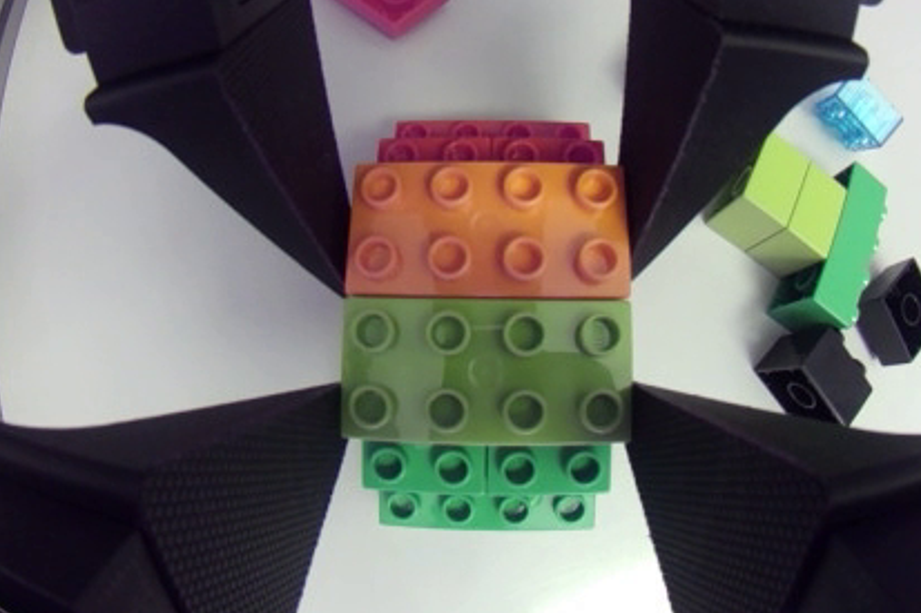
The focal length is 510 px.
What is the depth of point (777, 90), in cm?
7.1
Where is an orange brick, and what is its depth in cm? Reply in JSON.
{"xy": [471, 230], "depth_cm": 12.3}
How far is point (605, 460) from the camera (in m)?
0.125
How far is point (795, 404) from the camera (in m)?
0.155
